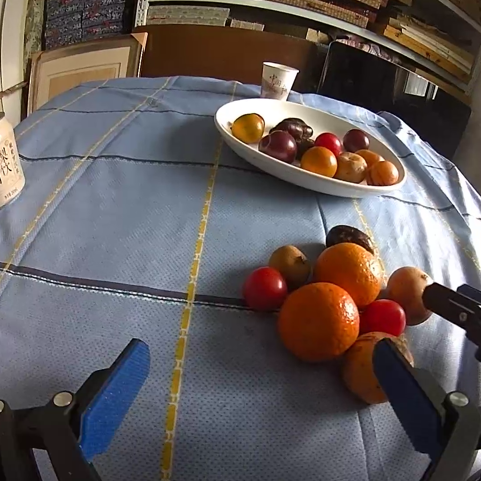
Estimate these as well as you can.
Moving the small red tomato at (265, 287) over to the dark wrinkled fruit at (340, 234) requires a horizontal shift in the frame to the right.
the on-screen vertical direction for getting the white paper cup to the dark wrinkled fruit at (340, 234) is down
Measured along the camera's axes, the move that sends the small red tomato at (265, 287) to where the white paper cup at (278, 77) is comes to 3.1cm to the right, 37.4cm up and 27.3cm forward.
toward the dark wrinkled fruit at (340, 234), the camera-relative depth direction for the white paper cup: closer
